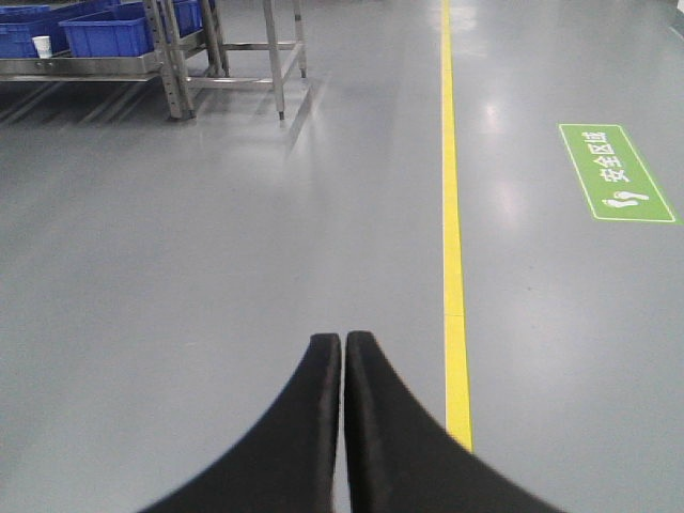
**Can you tell if the spot at pixel [158, 333] is more than 2.8 metres away from the camera?
(a) Yes
(b) No**
(b) No

**Can you tell if the spot at pixel [286, 496] is more than 0.1 metres away from the camera?
(a) Yes
(b) No**
(b) No

**Can you tell if the spot at pixel [668, 472] is more than 0.5 metres away from the camera?
(a) Yes
(b) No**
(a) Yes

**Can you tell if the spot at pixel [358, 48] is more than 2 metres away from the camera?
(a) Yes
(b) No**
(a) Yes

**Can you tell if the spot at pixel [618, 394] is more than 3.1 metres away from the camera?
(a) Yes
(b) No**
(b) No

**Can you tell if the spot at pixel [420, 438] is more than 0.041 metres away from the camera?
(a) Yes
(b) No**
(a) Yes

**How far does the spot at pixel [668, 472] sit from the spot at pixel [327, 210]?
(a) 0.67 metres
(b) 1.28 metres**
(b) 1.28 metres

